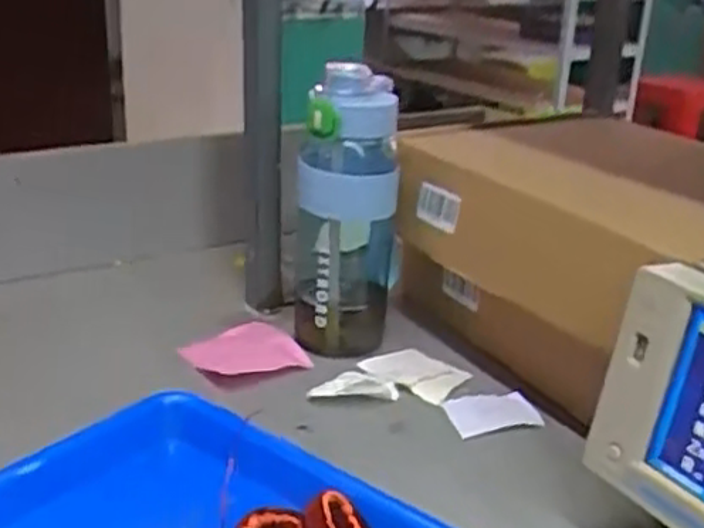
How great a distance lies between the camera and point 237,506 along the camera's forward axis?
20.61 inches

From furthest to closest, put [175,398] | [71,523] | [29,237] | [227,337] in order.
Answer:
[29,237] → [227,337] → [175,398] → [71,523]

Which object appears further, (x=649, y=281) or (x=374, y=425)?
(x=374, y=425)

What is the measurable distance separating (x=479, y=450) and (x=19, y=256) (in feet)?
1.873

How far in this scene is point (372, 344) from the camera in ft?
2.373

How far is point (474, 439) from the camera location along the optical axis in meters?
0.605

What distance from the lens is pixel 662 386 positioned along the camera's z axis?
0.456 meters

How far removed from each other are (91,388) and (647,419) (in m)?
0.474

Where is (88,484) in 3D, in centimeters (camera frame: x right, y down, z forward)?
(-16.0, 13.4, 51.6)

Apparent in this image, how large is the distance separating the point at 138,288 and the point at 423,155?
0.918 feet

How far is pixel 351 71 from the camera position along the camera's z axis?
60.0 cm

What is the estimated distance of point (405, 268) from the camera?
2.585ft

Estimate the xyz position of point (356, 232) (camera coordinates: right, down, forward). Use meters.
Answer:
(0.004, -0.025, 0.684)

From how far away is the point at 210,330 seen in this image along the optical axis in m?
0.732

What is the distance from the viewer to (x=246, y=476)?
1.724 ft

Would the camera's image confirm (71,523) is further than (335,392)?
No

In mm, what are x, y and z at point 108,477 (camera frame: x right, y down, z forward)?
(-149, 131, 523)

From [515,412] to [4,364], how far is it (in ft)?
1.395

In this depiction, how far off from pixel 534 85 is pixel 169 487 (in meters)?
2.413

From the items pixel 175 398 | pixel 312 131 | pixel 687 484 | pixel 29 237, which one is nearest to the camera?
pixel 687 484

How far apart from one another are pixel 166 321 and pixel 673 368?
0.456 m

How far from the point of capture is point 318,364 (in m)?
0.683

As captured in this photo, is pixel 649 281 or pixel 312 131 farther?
pixel 312 131
